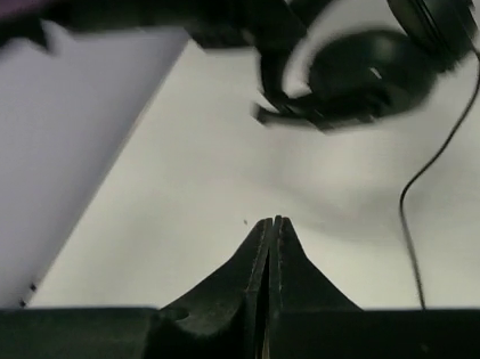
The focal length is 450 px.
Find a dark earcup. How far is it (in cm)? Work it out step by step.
Pixel: (368, 60)
Edge pixels: (317, 52), (433, 85)
Apparent span = sqrt((433 - 317)^2 + (85 - 52)^2) = 121 px
True span ≈ 8.0 cm
Depth = focal length * true span / apparent span = 450 * 8.0 / 121 = 29.8 cm
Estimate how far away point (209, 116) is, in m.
0.679
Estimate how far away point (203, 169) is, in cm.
62.8
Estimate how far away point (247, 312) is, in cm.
7.4
